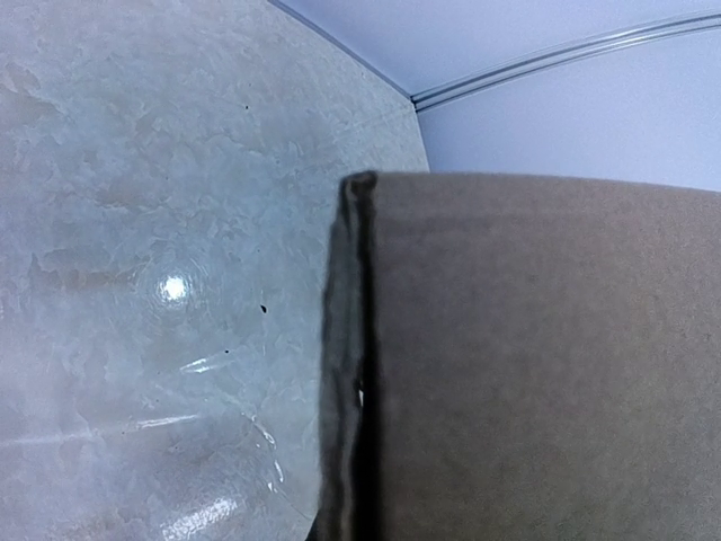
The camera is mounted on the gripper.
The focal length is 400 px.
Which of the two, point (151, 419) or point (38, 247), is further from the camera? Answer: point (151, 419)
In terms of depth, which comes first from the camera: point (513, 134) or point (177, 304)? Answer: point (177, 304)
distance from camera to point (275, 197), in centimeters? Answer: 34.8 cm
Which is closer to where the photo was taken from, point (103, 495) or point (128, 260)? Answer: point (103, 495)
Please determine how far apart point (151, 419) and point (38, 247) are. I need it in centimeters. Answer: 12.1 cm
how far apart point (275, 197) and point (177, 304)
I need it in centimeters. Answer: 14.4 cm
